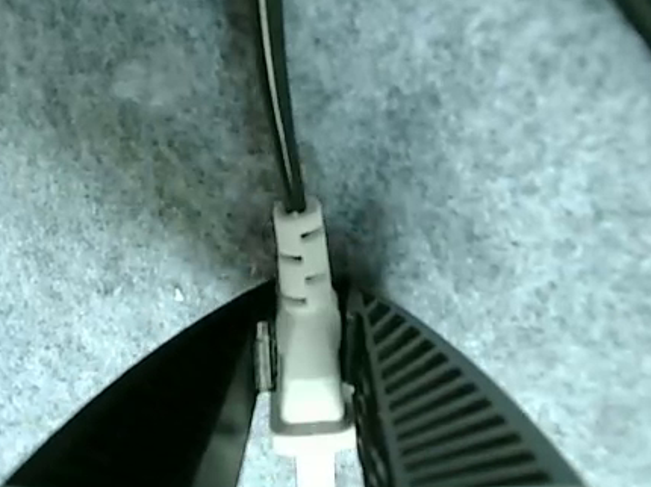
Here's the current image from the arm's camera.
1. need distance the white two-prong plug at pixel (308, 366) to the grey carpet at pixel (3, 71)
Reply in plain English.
The distance separating the white two-prong plug at pixel (308, 366) and the grey carpet at pixel (3, 71) is roughly 7.5 centimetres.
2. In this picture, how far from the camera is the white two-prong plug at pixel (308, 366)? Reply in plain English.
The white two-prong plug at pixel (308, 366) sits 12.0 centimetres from the camera.
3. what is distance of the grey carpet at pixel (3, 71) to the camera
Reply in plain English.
Relative to the camera, the grey carpet at pixel (3, 71) sits at a depth of 11.9 centimetres.
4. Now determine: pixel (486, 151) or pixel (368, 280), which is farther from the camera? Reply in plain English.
Of pixel (486, 151) and pixel (368, 280), the more distant from the viewpoint is pixel (368, 280).
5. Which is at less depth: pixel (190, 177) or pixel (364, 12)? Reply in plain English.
Of the two, pixel (190, 177) and pixel (364, 12), the one nearest the camera is pixel (364, 12).
